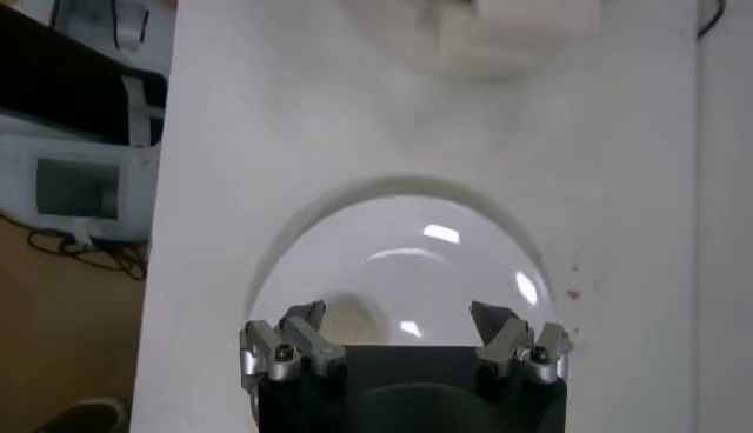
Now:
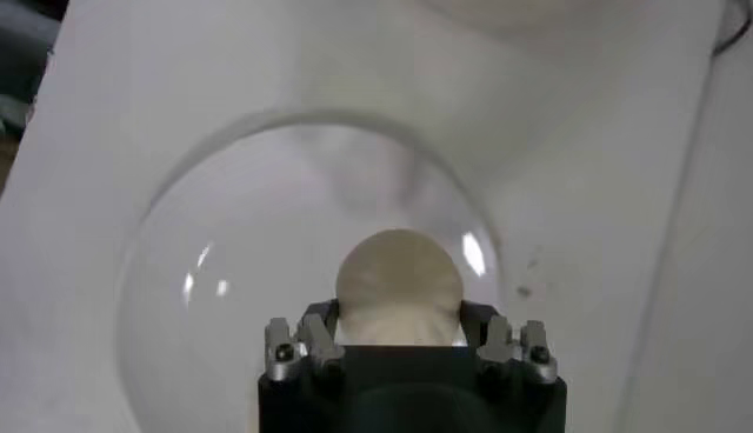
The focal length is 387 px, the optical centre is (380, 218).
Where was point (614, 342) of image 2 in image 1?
[670, 322]
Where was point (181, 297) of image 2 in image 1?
hidden
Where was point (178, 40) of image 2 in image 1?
[237, 156]
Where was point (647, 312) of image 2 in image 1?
[695, 287]
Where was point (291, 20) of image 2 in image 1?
[320, 115]
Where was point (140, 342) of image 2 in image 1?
hidden
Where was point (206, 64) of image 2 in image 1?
[262, 169]
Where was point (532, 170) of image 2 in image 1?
[553, 185]
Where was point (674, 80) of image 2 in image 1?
[666, 71]
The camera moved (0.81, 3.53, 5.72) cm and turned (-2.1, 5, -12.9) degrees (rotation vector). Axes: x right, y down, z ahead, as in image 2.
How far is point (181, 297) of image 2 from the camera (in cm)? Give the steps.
Match in image 1: hidden, so can't triangulate
Estimated depth ≈ 31.1 cm
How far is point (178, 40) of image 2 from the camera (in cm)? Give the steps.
Match in image 1: (237, 156)
Lens distortion: small
Corrected for the turn = (237, 156) rotated by (2.1, -5, 12.9) degrees = (216, 103)
Disparity in y = 103 − 40 = 63 px
Pixels from centre = 103 − 218 = -115 px
Depth = (focal length × move down − pixels from centre × move ahead) / disparity = (387 × 3.53 − (-115) × 5.72) / 63 = (1366.11 − (-657.8)) / 63 = 2023.91 / 63 = 32.1 cm
